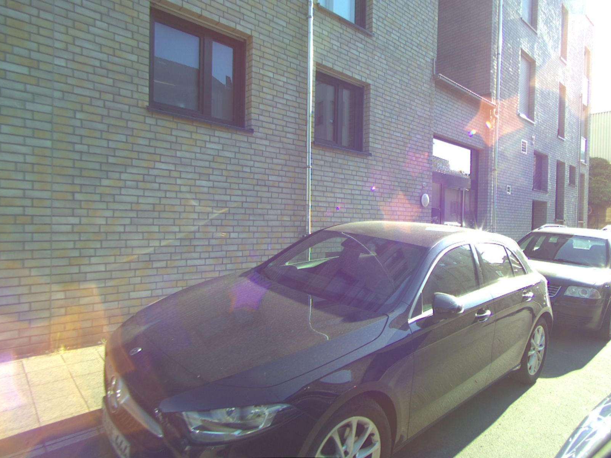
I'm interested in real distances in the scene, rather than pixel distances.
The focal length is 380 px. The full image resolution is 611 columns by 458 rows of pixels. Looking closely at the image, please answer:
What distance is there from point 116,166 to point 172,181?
633 mm

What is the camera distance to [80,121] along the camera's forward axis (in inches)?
150

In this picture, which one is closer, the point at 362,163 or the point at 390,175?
the point at 362,163

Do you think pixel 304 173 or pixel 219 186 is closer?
pixel 219 186

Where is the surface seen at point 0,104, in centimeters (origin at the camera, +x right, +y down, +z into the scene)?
(-279, -110, 339)

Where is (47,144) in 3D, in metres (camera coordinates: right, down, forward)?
(-2.53, -0.80, 3.65)

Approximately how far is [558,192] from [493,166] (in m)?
6.07

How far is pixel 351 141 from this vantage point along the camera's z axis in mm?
7243

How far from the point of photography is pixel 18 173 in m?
3.50

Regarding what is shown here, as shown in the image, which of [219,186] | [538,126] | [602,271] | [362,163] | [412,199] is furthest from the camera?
[538,126]

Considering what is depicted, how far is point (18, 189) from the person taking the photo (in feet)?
11.5

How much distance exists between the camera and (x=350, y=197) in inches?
262

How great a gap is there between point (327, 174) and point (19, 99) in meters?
4.13

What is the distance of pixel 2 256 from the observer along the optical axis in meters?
3.41

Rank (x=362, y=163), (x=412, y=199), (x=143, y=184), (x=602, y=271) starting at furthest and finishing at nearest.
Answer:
(x=412, y=199), (x=362, y=163), (x=602, y=271), (x=143, y=184)

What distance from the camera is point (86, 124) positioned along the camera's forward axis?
3851 millimetres

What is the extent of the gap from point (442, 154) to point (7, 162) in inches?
495

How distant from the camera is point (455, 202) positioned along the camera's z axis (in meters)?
13.0

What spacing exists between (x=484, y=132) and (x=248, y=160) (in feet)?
25.1

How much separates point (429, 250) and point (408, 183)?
5.34 metres

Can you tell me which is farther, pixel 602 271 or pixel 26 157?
pixel 602 271

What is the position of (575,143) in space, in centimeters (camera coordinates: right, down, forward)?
(1114, -339, 1585)

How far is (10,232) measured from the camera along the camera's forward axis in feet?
11.4
